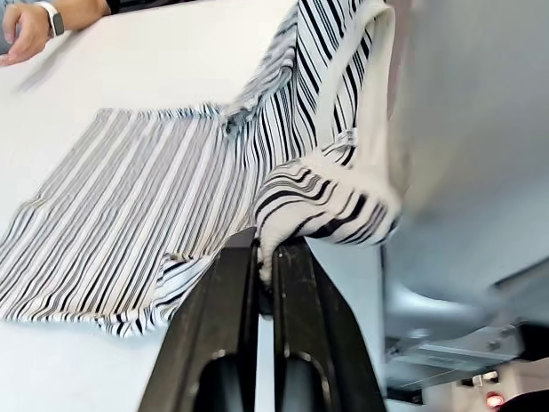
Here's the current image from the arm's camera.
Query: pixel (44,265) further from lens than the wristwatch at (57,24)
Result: no
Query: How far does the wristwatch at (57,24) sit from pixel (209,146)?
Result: 56.6 centimetres
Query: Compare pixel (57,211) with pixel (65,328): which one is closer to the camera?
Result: pixel (65,328)
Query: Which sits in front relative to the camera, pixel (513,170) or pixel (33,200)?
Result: pixel (513,170)
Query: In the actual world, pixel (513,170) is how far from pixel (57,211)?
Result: 40.9 centimetres
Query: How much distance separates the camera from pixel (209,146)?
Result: 35.2 centimetres
